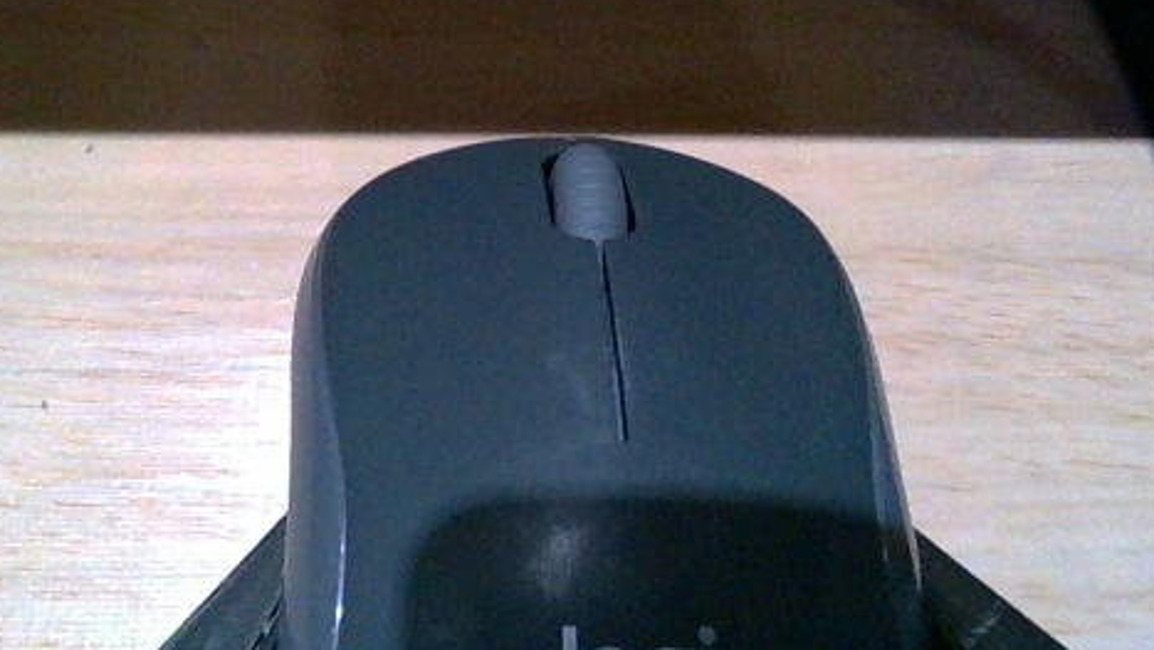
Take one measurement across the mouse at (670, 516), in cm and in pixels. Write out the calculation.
True size ≈ 5.2 cm
Endpoints: (290, 516), (908, 516)
Apparent size = 908 − 290 = 618 px
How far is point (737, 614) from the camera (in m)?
0.074
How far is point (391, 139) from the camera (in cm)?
14.2
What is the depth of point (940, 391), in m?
0.127
